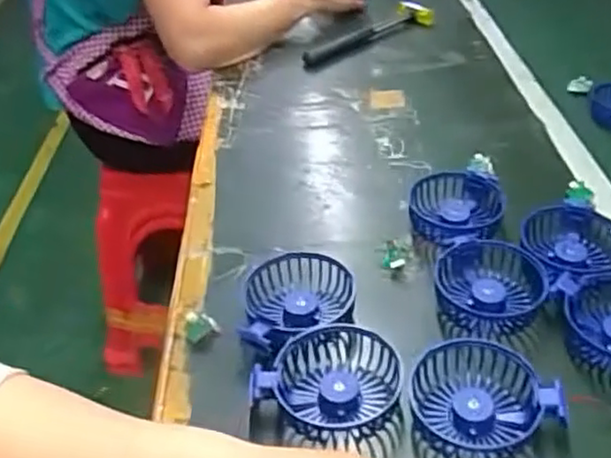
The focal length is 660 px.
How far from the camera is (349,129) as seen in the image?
75.4cm

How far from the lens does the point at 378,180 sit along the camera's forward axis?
0.68 meters

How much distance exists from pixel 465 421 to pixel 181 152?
756 mm

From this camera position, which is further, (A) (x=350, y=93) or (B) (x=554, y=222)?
(A) (x=350, y=93)

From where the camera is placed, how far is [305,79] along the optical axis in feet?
2.80

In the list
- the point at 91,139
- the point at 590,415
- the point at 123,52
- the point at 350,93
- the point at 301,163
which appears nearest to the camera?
the point at 590,415

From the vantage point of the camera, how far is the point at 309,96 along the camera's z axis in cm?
81.5

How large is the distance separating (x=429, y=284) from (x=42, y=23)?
0.70m

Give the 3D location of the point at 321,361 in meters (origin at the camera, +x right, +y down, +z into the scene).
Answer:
(0.013, 0.100, 0.498)

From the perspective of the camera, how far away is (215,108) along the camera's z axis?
79.8cm

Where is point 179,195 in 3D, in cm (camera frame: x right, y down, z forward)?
(-21.0, -5.7, 112.8)

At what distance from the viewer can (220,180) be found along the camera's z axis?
0.69 meters

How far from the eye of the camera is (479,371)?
47.3 centimetres

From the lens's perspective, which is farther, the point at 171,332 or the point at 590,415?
the point at 171,332

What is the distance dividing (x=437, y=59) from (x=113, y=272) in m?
0.70

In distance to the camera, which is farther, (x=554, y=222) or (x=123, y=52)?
(x=123, y=52)

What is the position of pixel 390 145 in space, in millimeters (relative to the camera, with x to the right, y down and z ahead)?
(97, -95, 734)

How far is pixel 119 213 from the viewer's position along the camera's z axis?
46.54 inches

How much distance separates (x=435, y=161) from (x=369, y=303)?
20.3 cm

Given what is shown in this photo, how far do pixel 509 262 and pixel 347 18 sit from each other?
561mm

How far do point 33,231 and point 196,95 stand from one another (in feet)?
3.61

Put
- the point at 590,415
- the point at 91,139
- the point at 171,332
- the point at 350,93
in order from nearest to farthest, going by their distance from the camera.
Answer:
1. the point at 590,415
2. the point at 171,332
3. the point at 350,93
4. the point at 91,139

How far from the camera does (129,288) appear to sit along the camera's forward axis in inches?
48.43
